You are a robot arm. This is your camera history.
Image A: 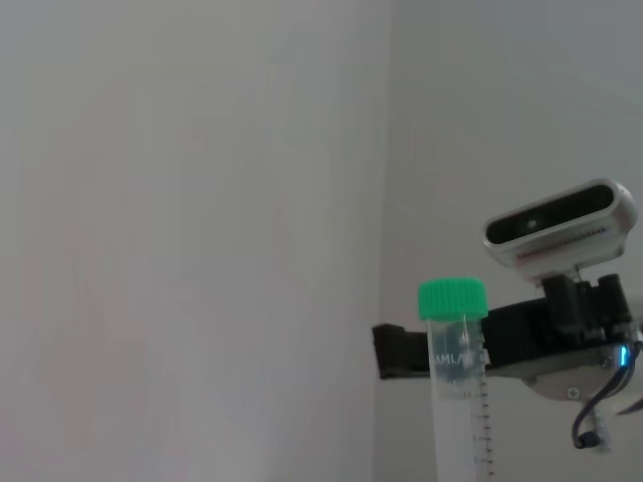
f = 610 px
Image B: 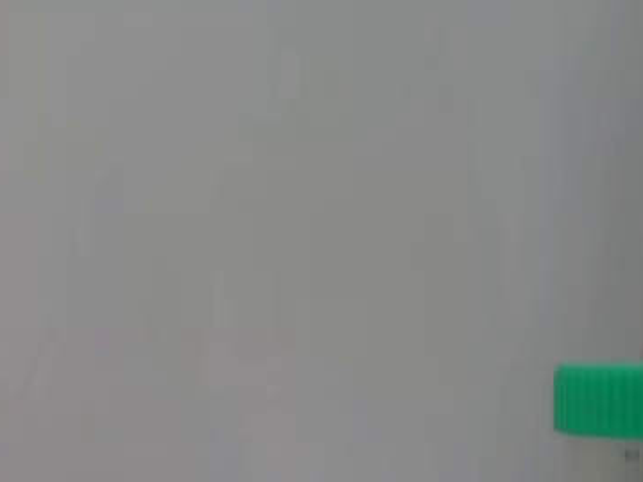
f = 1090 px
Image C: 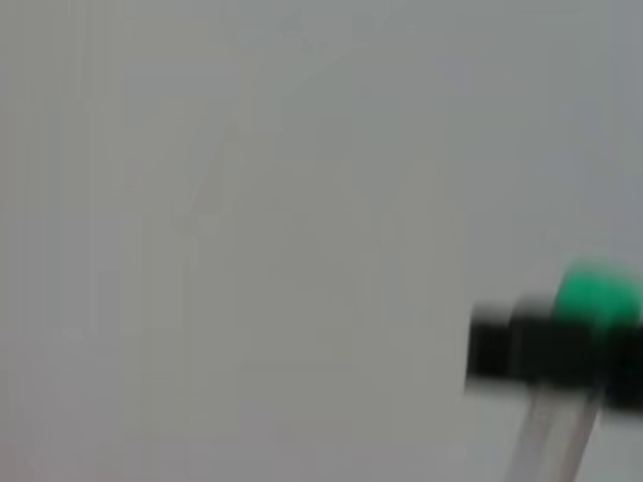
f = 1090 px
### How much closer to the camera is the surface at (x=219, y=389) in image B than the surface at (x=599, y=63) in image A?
265 millimeters

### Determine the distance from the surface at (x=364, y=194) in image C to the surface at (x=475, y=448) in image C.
180 millimeters

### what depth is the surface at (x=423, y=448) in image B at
764 millimeters

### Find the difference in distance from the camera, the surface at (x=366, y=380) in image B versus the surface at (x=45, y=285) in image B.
208 millimeters

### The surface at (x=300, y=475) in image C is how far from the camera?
567 millimeters

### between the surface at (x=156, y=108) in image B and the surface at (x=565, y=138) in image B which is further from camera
the surface at (x=565, y=138) in image B

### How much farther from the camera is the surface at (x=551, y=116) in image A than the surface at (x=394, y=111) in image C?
270 millimeters

